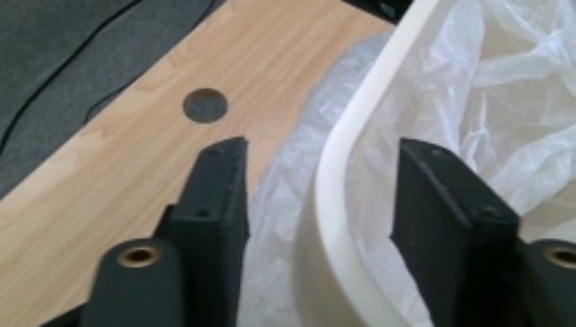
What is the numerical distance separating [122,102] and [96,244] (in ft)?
0.538

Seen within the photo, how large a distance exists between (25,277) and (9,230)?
0.049 m

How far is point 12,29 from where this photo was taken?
1.449 metres

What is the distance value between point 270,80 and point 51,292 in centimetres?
30.9

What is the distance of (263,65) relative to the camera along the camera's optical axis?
1.845 feet

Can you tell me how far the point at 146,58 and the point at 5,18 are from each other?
484mm

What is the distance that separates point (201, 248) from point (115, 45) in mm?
1512

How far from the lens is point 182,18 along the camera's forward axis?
60.32 inches

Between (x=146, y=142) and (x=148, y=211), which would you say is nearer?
(x=148, y=211)

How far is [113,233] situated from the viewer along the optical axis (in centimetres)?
43.3

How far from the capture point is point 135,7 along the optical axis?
154.6 centimetres

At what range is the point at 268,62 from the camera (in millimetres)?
566

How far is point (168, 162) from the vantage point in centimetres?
47.9

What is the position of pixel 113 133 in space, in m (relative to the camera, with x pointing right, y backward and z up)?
(-0.181, -0.493, 0.031)

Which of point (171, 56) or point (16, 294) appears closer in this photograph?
point (16, 294)

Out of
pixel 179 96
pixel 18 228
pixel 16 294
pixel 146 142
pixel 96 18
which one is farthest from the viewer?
pixel 96 18

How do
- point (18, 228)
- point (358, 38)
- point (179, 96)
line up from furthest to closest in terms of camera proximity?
point (358, 38)
point (179, 96)
point (18, 228)

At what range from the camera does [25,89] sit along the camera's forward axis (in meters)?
1.329

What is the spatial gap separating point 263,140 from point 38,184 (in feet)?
0.733

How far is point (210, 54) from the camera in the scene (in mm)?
565

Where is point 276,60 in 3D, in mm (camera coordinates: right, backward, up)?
(-13, -569, 122)

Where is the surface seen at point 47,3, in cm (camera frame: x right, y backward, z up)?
(-78.3, -152.6, 52.1)
